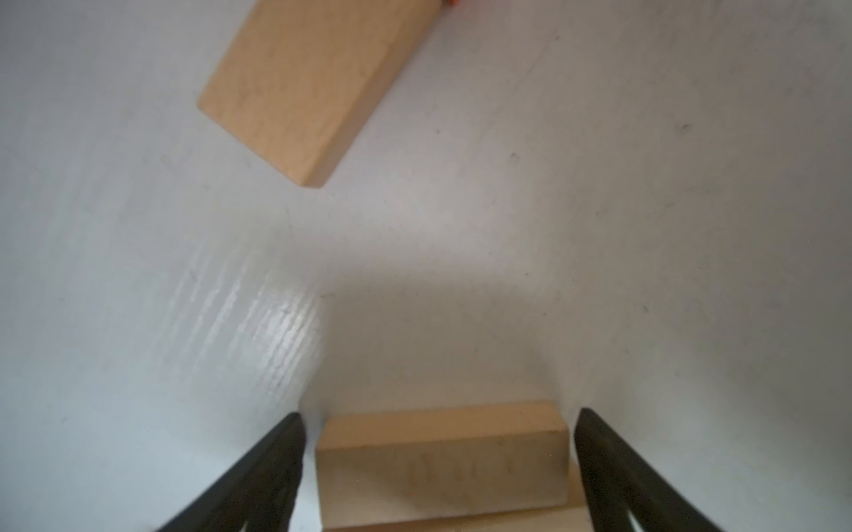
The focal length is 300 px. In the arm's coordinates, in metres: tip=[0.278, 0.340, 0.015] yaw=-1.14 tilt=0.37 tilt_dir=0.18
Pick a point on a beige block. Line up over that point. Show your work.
Beige block: at (440, 464)
Going straight down, the gripper lands at: (432, 432)
Offset right in the image: about 0.001 m
Offset up in the image: about -0.003 m
Image right, in the arm's axes = (cos(yaw), sin(yaw)) = (cos(-1.14), sin(-1.14)) = (0.418, -0.909)
Image up, in the arm's axes = (-sin(yaw), cos(yaw)) = (0.909, 0.418)
Move = offset right * image right + offset up * image up = 0.001 * (0.418, -0.909) + (-0.003) * (0.909, 0.418) = (-0.002, -0.002) m
Target = tip + move = (0.278, 0.340) + (-0.002, -0.002) = (0.276, 0.338) m
Length of the move = sqrt((-0.002)^2 + (-0.002)^2) = 0.003 m
Lined up already (within 0.02 m)? 0.003 < 0.02, so yes
